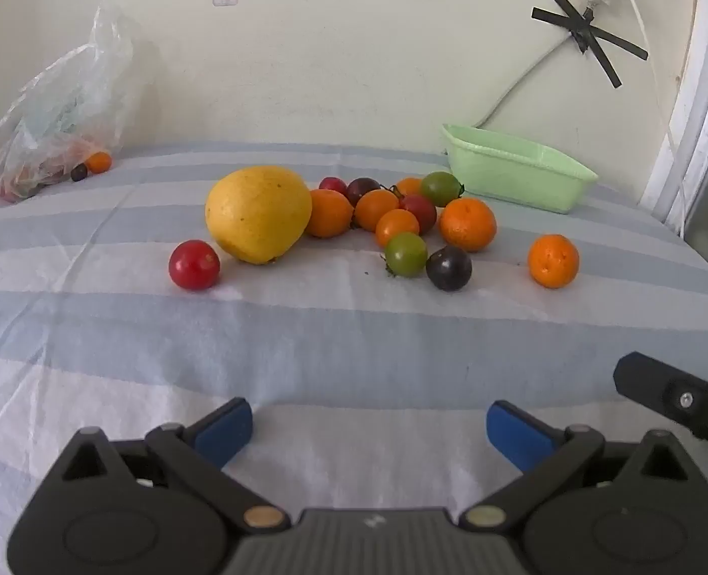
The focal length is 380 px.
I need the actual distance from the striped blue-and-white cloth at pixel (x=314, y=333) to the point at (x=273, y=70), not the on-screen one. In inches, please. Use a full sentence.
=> The real-world distance between the striped blue-and-white cloth at pixel (x=314, y=333) and the point at (x=273, y=70) is approximately 16.3 in.
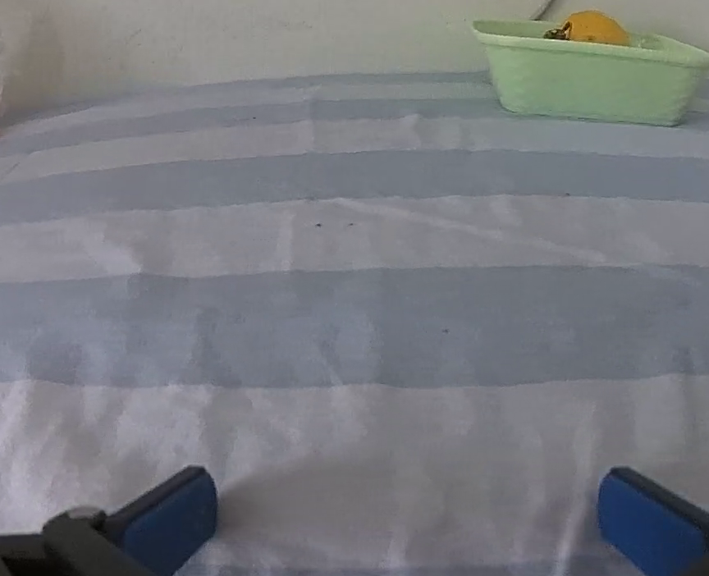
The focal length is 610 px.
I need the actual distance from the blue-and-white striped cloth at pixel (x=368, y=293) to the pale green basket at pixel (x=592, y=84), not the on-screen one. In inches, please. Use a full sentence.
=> The real-world distance between the blue-and-white striped cloth at pixel (x=368, y=293) and the pale green basket at pixel (x=592, y=84) is approximately 9.8 in.
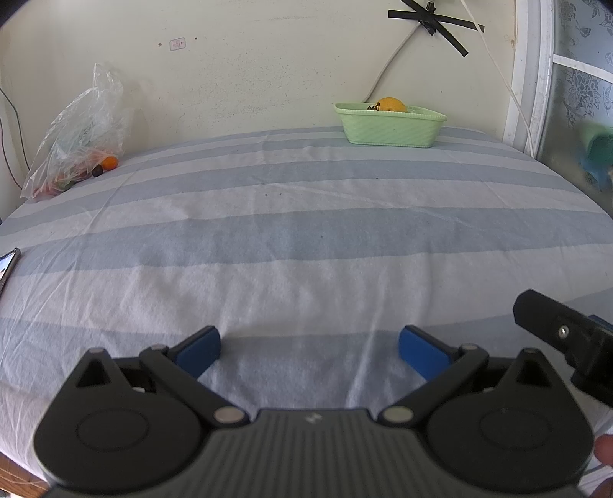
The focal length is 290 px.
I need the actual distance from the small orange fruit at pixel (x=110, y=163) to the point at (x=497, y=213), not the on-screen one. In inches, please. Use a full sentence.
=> The real-world distance between the small orange fruit at pixel (x=110, y=163) and the point at (x=497, y=213) is approximately 24.3 in.
